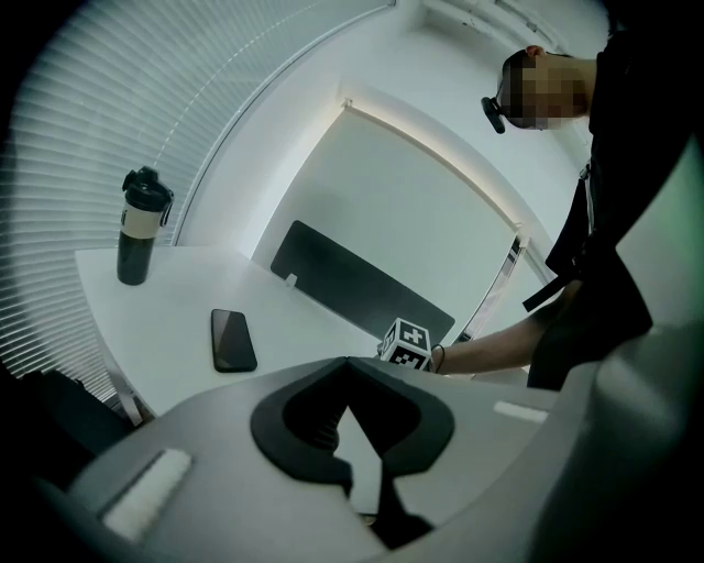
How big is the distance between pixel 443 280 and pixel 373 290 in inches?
17.35

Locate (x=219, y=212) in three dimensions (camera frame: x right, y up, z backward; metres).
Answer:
(-0.505, 0.256, -0.508)

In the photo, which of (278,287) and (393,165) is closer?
(278,287)

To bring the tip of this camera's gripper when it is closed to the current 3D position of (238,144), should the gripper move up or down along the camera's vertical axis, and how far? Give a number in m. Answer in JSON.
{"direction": "up", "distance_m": 0.511}

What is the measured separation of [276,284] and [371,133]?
88.1 cm

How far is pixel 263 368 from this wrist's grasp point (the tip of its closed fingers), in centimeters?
25.1

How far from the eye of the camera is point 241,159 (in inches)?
17.94

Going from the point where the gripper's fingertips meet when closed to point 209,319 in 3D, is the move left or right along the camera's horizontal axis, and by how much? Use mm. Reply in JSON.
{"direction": "left", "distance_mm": 296}

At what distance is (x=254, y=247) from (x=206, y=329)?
2.144 feet

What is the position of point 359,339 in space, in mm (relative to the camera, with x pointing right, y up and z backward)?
(25, -218, -587)

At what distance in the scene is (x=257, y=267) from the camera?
62.5 centimetres

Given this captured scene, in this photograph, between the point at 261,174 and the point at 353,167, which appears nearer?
the point at 261,174

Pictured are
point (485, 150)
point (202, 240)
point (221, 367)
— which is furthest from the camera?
point (485, 150)

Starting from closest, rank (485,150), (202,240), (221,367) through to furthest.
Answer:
(221,367) < (202,240) < (485,150)

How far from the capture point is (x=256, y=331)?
33.3 centimetres

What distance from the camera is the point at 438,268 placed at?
31.69 inches

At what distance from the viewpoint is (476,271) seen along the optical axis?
31.78 inches

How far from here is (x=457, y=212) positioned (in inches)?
29.93

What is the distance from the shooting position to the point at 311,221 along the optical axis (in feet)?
2.542

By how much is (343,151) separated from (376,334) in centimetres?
89.9

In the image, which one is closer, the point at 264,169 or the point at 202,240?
the point at 202,240

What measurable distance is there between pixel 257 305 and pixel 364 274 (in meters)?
0.383

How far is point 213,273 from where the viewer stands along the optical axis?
403 millimetres

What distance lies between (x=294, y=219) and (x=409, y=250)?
1.948 feet

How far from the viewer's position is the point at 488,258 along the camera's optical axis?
79.7 centimetres

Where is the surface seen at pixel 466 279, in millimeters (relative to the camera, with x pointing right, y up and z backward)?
(635, -1, -815)

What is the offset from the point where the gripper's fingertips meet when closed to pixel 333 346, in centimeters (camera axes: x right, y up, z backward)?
(-6.1, -14.1, -34.9)
